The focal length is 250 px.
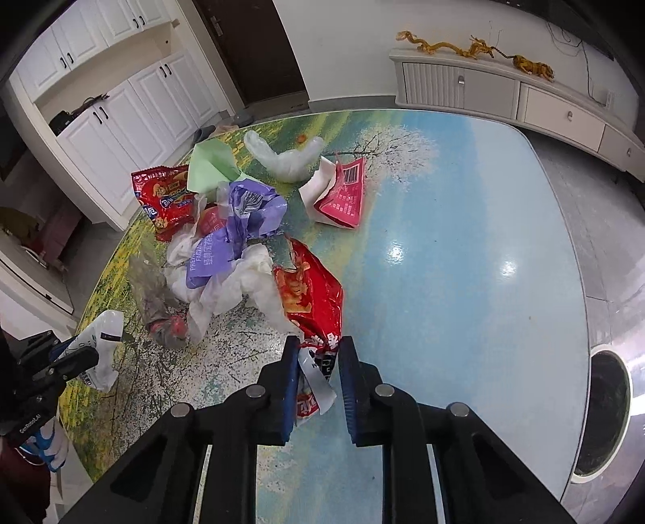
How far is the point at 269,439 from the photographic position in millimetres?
64

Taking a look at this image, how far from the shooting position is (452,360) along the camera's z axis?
12.3cm

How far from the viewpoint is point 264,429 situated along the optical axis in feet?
0.211

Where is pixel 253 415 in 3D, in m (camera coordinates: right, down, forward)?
(-0.021, 0.043, 0.069)

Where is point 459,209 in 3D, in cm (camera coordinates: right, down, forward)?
(11.4, -5.8, 17.2)

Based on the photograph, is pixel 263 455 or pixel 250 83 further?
pixel 250 83

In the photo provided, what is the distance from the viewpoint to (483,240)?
15.3cm

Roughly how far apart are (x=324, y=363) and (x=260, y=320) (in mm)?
72

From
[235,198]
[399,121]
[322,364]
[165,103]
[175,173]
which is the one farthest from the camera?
[165,103]

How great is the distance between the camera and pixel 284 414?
0.232 ft

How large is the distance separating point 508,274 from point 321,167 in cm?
17.1

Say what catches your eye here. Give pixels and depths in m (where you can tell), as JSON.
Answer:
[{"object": "red biscuit pack", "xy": [165, 198], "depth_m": 0.201}, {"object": "clear bag", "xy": [286, 157]}, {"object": "pink packet", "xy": [343, 194], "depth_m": 0.184}, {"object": "picture-printed table", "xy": [464, 323], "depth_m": 0.131}, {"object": "purple bag", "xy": [238, 226], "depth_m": 0.177}, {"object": "red snack wrapper", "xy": [311, 290], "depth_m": 0.121}]

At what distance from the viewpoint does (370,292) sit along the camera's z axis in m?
0.159

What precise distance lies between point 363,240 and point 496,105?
127.2cm

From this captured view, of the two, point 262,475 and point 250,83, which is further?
point 250,83

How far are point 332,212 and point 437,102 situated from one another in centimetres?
119.7

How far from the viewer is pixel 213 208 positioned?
0.203m

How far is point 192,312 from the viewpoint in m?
0.170
